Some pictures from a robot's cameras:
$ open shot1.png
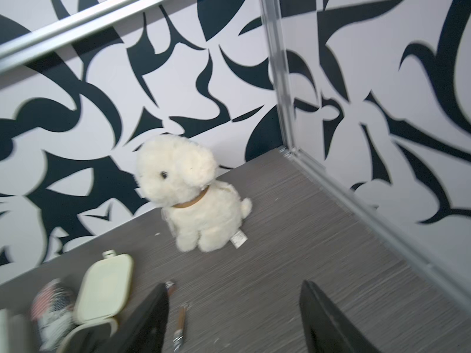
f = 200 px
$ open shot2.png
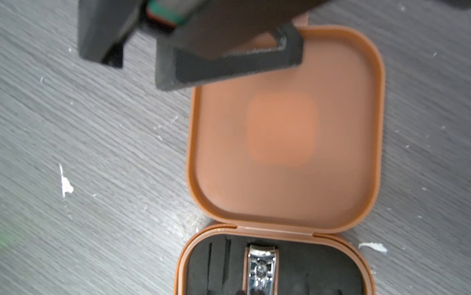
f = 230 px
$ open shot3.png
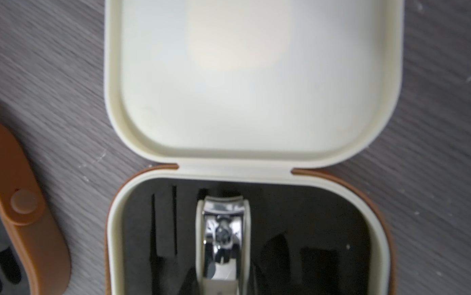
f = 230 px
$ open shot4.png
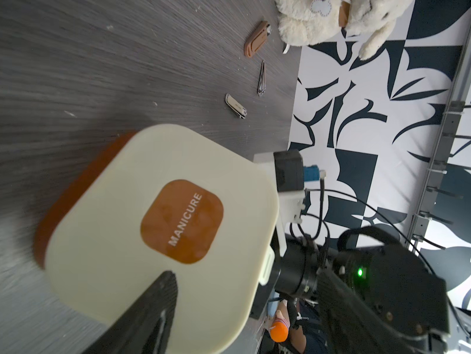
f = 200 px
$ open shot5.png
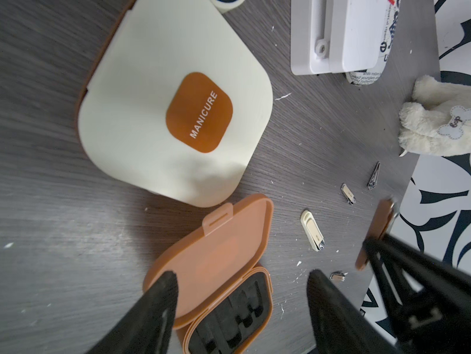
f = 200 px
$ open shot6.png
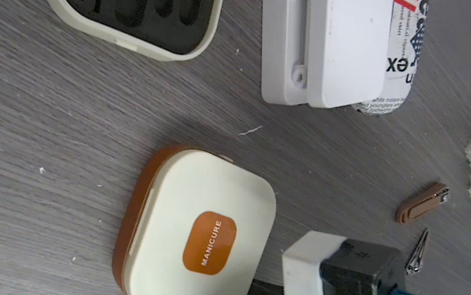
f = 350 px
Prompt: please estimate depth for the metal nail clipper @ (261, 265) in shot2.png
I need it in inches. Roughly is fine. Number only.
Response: 5

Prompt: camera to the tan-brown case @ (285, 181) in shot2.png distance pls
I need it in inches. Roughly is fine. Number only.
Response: 5

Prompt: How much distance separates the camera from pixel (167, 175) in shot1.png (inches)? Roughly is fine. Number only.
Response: 13

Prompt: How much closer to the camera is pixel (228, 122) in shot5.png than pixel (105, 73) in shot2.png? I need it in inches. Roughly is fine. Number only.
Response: 1

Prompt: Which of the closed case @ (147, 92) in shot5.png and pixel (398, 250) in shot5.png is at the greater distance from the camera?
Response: pixel (398, 250) in shot5.png

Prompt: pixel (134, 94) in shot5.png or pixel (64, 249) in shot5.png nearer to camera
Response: pixel (134, 94) in shot5.png

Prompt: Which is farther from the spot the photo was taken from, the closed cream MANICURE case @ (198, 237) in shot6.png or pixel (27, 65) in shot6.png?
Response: closed cream MANICURE case @ (198, 237) in shot6.png

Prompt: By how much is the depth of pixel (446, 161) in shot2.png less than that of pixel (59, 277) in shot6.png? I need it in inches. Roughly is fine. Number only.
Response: 3

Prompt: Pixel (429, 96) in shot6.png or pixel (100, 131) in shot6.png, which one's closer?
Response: pixel (100, 131) in shot6.png

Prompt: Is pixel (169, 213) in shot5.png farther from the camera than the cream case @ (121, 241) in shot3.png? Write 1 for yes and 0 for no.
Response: 1

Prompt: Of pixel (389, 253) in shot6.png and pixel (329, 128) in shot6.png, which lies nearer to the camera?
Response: pixel (389, 253) in shot6.png

